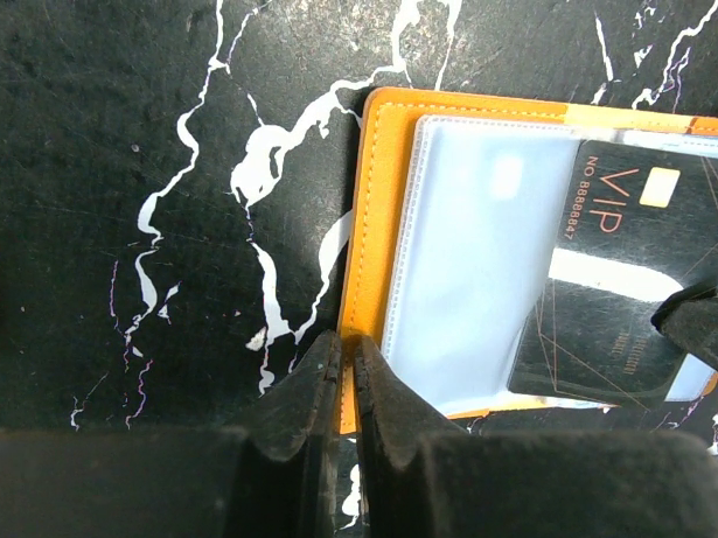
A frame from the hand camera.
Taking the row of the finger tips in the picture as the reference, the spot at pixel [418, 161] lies above it.
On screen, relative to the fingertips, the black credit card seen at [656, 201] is higher.
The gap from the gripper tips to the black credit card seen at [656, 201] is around 9.9 cm.
